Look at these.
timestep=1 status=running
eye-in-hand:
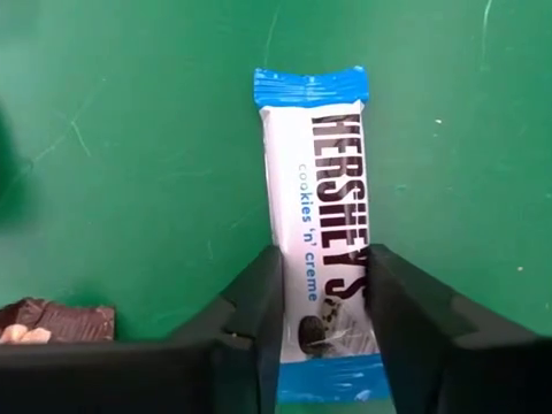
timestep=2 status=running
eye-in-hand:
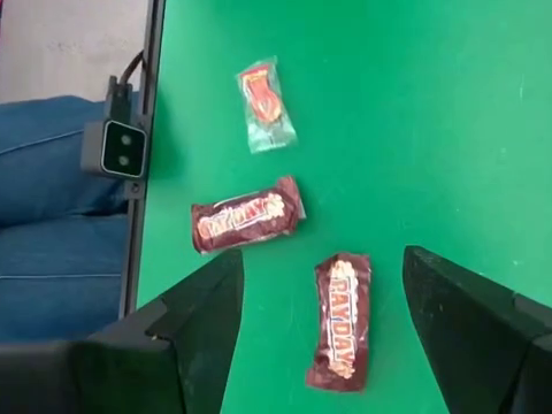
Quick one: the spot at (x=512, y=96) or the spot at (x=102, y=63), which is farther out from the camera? The spot at (x=102, y=63)
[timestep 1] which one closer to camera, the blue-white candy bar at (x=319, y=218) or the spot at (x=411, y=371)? The spot at (x=411, y=371)
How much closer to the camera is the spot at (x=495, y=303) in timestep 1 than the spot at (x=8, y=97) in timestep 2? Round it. 161 centimeters
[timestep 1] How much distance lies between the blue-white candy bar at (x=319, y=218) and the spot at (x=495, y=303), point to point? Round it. 6 centimeters
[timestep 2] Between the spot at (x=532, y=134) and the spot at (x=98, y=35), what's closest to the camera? The spot at (x=532, y=134)
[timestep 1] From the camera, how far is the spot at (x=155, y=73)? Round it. 12 centimeters
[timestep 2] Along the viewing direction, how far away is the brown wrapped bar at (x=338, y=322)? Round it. 25 centimeters
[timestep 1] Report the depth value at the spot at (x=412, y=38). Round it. 11 centimeters
